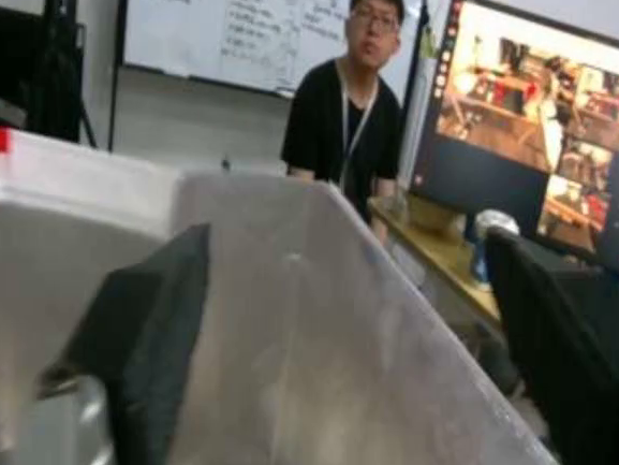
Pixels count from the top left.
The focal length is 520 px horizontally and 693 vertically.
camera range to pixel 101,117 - 260.1 cm.
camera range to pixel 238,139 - 294.9 cm.
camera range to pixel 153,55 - 253.8 cm.
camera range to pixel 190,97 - 278.4 cm.
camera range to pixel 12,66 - 234.5 cm.
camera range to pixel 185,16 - 255.3 cm.
